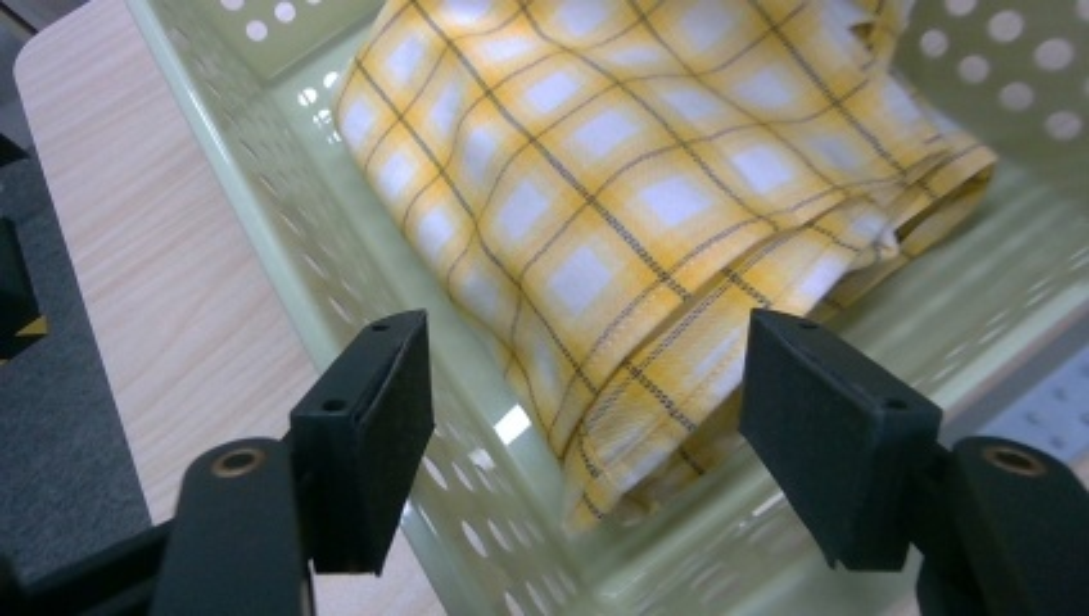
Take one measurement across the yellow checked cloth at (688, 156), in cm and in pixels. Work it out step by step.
Actual span ≈ 16.3 cm
Endpoints: (452, 294), (896, 36)
Span in pixels = √((896 − 452)² + (294 − 36)²) = 514 px
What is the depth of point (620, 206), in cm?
13.5
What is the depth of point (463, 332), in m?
0.195
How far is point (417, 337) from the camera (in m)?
0.092
